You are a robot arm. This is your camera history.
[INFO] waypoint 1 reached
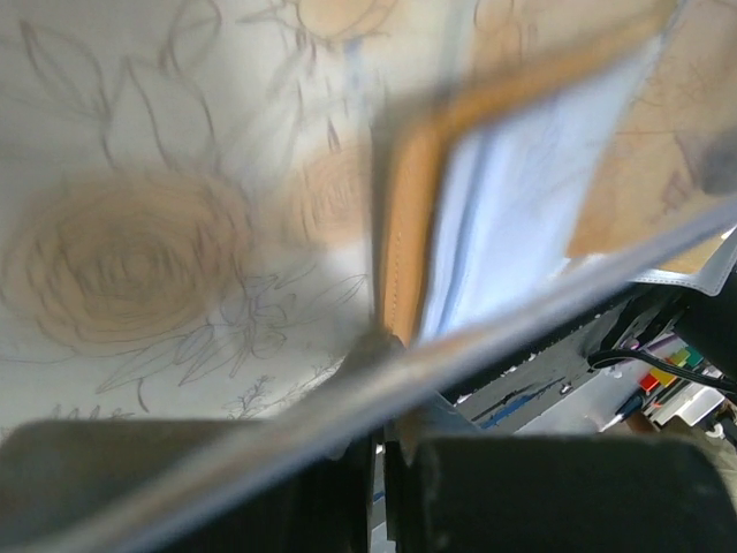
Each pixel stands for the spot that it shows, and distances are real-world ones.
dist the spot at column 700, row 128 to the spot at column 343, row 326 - 5 in
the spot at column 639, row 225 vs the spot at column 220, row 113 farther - the spot at column 639, row 225
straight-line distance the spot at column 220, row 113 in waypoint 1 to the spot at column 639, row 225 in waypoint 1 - 6 in
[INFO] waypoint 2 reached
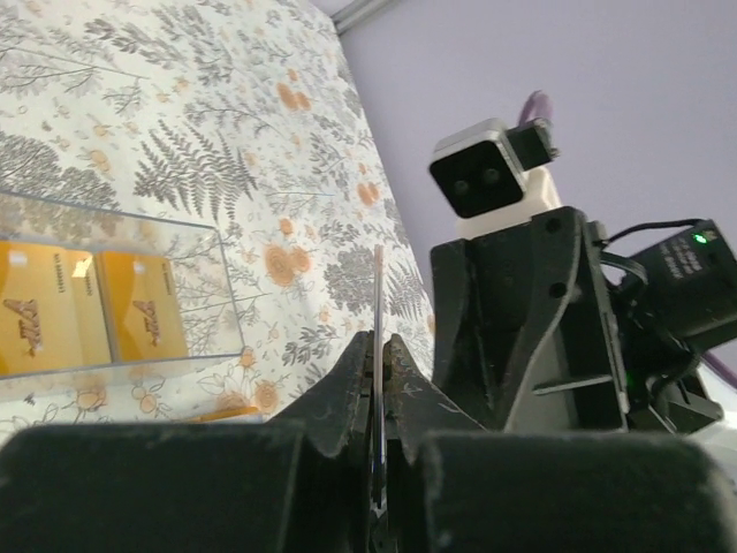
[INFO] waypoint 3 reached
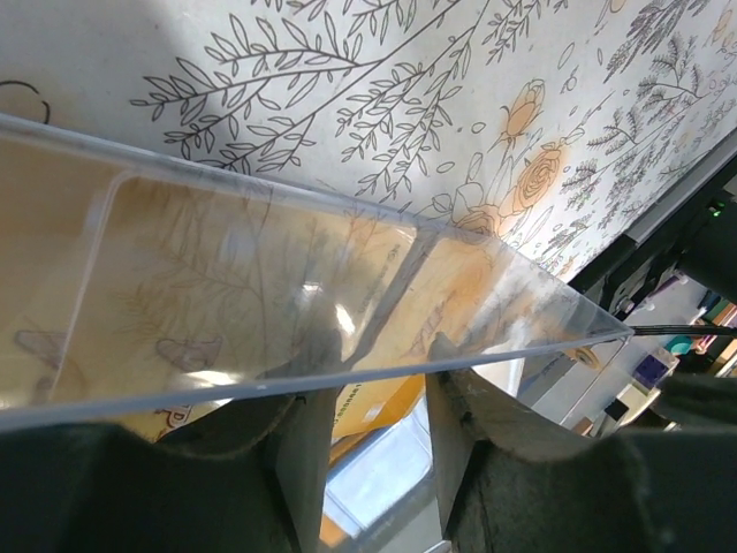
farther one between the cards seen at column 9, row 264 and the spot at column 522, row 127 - the spot at column 522, row 127
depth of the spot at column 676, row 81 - 9 in
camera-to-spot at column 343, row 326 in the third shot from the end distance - 5 in
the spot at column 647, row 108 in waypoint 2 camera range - 28 in
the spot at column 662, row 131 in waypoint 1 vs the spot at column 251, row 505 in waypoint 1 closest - the spot at column 251, row 505 in waypoint 1
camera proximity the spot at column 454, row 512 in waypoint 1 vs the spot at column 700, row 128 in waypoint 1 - the spot at column 454, row 512 in waypoint 1
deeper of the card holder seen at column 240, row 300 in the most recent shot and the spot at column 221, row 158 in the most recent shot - the card holder seen at column 240, row 300 in the most recent shot
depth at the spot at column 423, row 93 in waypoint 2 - 34 in
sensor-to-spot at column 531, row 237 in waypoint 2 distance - 9 in
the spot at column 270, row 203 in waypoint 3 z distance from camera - 5 in
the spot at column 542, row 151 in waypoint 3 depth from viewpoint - 7 in
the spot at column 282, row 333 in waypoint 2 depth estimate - 19 in
